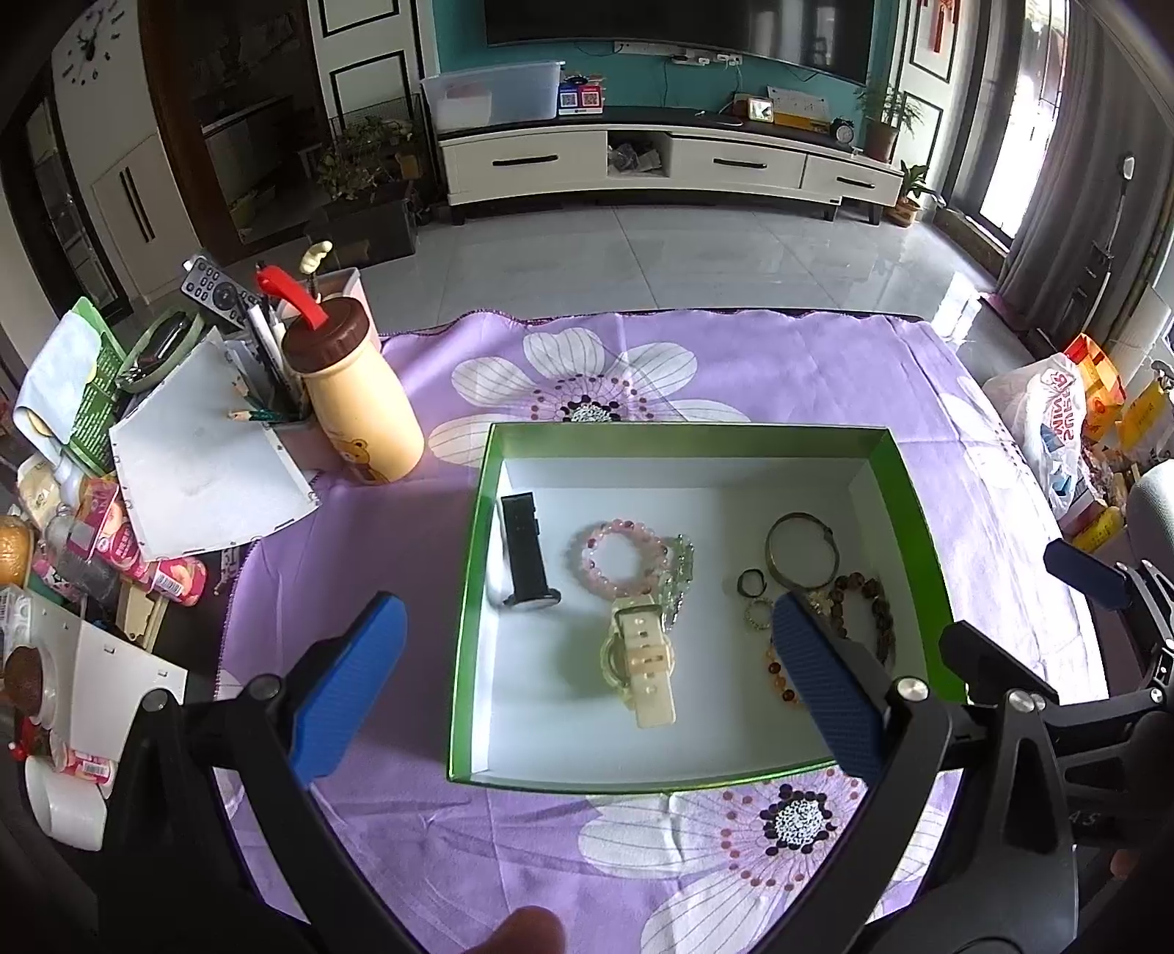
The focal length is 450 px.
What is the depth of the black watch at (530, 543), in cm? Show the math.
True size ≈ 6.7 cm
Opposite edges: (530, 492), (530, 607)
Size in pixels = 607 − 492 = 115 px
Depth = focal length × true size / size in pixels = 450 × 6.7 / 115 = 26.2 cm
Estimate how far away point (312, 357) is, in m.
0.232
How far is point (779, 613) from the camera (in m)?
0.106
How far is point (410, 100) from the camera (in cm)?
124.5
